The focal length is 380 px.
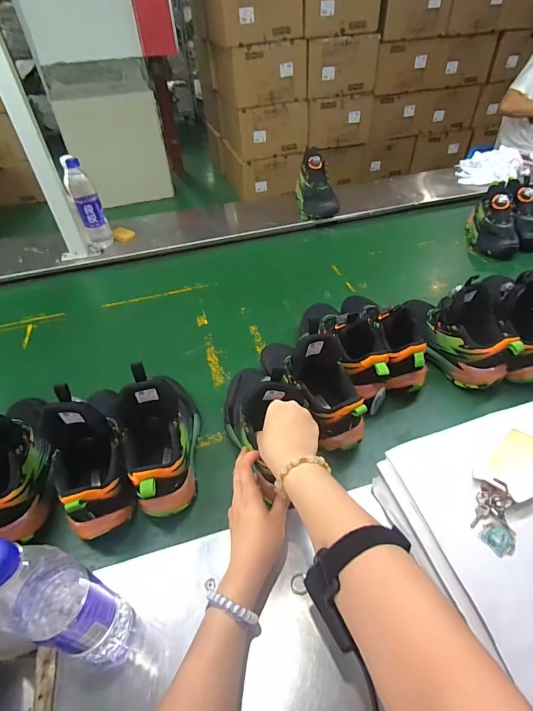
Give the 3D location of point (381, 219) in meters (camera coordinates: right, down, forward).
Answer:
(0.350, -0.414, 1.141)

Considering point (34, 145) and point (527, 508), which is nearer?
point (527, 508)

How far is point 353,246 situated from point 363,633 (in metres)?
0.945

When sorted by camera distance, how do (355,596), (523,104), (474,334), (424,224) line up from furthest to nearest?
(523,104) → (424,224) → (474,334) → (355,596)

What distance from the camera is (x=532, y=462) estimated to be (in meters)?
0.486

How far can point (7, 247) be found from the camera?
3.254ft

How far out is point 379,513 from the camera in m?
0.492

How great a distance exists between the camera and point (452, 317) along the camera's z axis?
2.128 feet

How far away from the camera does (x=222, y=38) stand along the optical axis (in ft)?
7.295

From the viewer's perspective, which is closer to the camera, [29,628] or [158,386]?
[29,628]

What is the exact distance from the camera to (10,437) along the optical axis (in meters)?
0.524

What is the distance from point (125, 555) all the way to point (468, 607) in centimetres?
40.0

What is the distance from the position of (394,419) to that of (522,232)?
71.0cm

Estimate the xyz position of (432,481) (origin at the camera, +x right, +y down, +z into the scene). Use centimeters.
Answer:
(21.9, 16.6, 49.6)

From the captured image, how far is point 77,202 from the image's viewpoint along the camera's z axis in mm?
963

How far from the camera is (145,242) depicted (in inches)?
42.59

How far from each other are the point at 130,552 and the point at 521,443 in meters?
0.540

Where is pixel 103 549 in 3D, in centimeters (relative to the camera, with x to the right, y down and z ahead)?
(-21.4, 25.4, 49.3)

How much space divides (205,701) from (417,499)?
0.307 meters

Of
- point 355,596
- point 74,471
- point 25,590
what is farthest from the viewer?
point 74,471

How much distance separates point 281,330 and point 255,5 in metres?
2.286

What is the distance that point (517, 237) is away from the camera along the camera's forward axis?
3.086 feet

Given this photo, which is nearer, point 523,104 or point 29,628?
point 29,628
